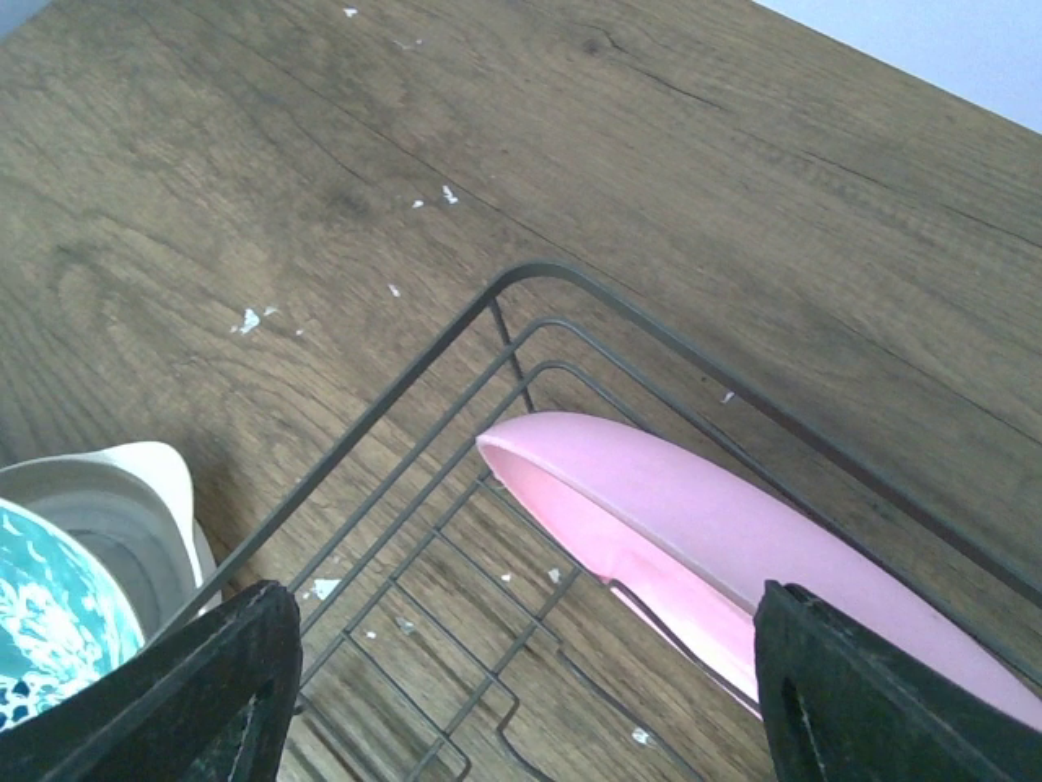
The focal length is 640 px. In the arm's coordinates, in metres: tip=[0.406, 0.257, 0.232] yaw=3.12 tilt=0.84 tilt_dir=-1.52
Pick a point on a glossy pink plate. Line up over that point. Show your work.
Glossy pink plate: pixel (700, 522)
Where the gripper would land: (565, 647)
Gap right in the image ≈ 0.030 m
Gap up in the image ≈ 0.018 m
Image right, in the arm's axes = (cos(yaw), sin(yaw)) = (cos(3.12), sin(3.12)) = (-1.000, 0.022)
Image up, in the arm's axes = (-sin(yaw), cos(yaw)) = (-0.022, -1.000)
Move = gap right × image right + gap up × image up = 0.030 × (-1.000, 0.022) + 0.018 × (-0.022, -1.000) = (-0.030, -0.017) m
Goal = tip + move = (0.406, 0.257) + (-0.030, -0.017) = (0.376, 0.240) m
Length of the move = √((-0.030)² + (-0.017)²) = 0.034 m
Lined up already (within 0.02 m)? 0.034 ≥ 0.02, so no
